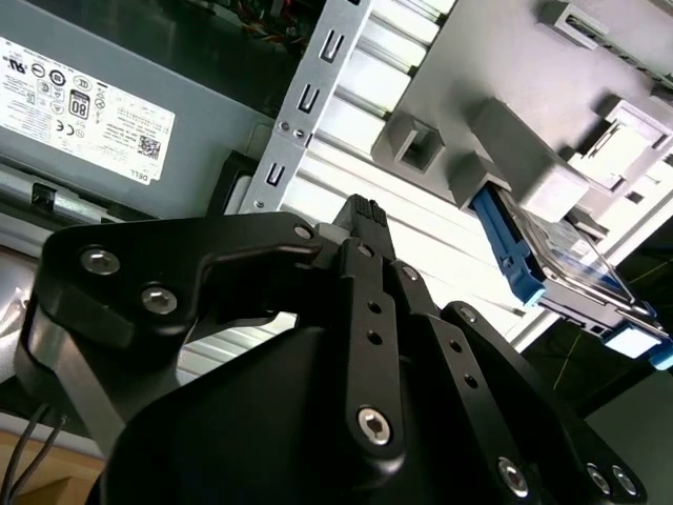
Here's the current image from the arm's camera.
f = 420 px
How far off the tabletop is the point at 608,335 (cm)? 15.1 cm
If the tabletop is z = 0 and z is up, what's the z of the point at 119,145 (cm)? 16.1 cm
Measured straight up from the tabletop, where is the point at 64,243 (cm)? 28.8 cm
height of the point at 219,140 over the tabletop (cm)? 15.9 cm
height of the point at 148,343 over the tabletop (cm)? 30.1 cm
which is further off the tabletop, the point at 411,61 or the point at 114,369 the point at 114,369
